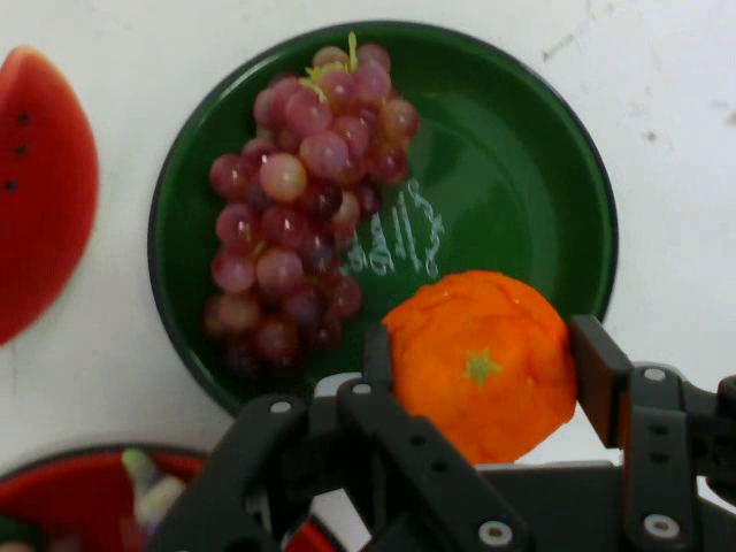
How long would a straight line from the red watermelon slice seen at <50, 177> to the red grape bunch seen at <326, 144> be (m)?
0.132 m
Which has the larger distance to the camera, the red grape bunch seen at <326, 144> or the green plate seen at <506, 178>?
the green plate
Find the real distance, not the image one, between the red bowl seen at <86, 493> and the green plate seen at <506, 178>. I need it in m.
0.252 m
